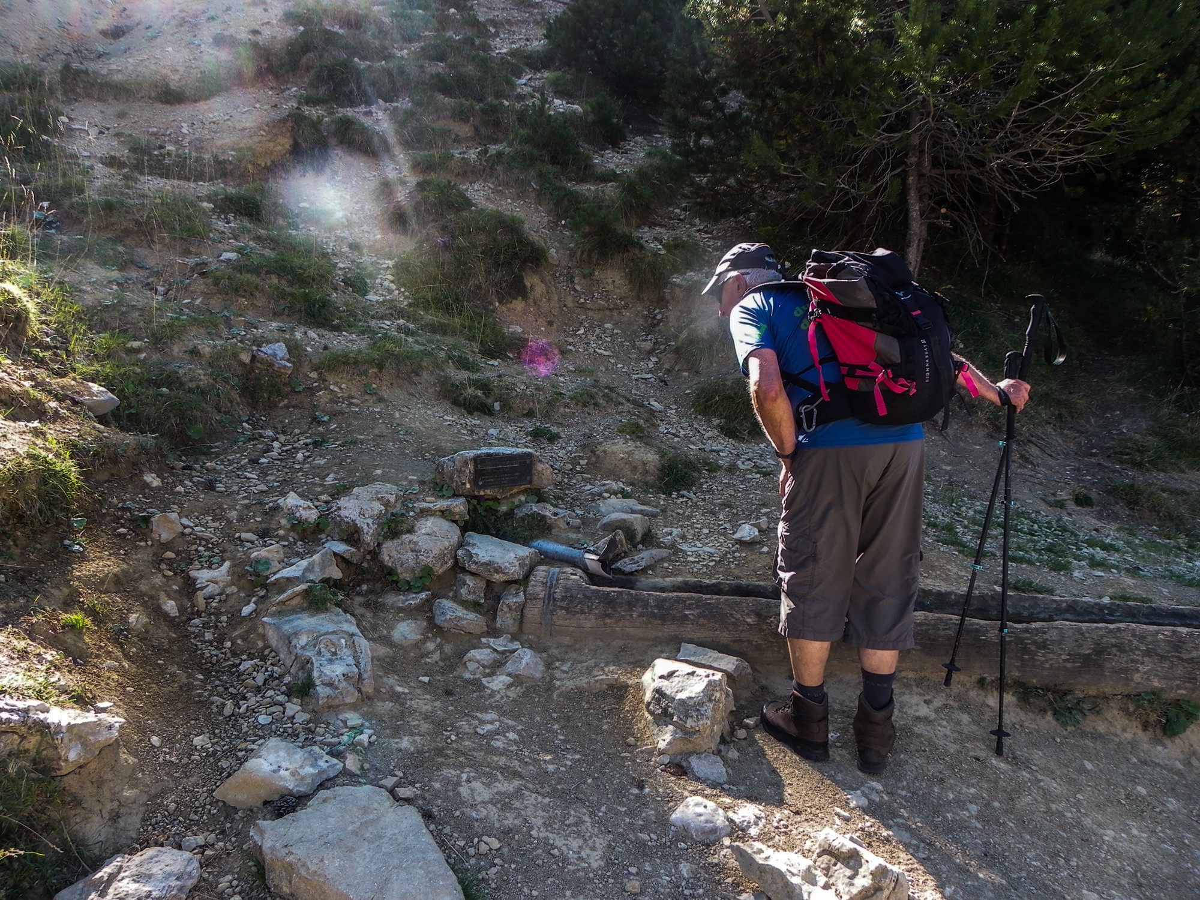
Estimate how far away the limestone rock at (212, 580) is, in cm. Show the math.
Edges: (188, 574), (230, 563)
Real size ≈ 23.3 cm
Size in the image = sqrt((230 - 188)^2 + (574 - 563)^2) = 43 px
Focal length ≈ 710 px
Distance = focal length * real size / size in the image = 710 * 23.3 / 43 = 384.7 cm
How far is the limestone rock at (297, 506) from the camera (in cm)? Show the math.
Edges: (288, 493), (315, 523)
Real size ≈ 24.5 cm
Size in the image = sqrt((315 - 288)^2 + (523 - 493)^2) = 40 px
Distance = focal length * real size / size in the image = 710 * 24.5 / 40 = 434.9 cm
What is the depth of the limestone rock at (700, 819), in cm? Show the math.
Edges: (670, 823), (729, 823)
Real size ≈ 23.3 cm
Size in the image = 729 - 670 = 59 px
Distance = focal length * real size / size in the image = 710 * 23.3 / 59 = 280.4 cm
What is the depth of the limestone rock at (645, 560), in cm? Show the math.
Edges: (614, 570), (670, 550)
Real size ≈ 38.8 cm
Size in the image = sqrt((670 - 614)^2 + (570 - 550)^2) = 59 px
Distance = focal length * real size / size in the image = 710 * 38.8 / 59 = 466.9 cm
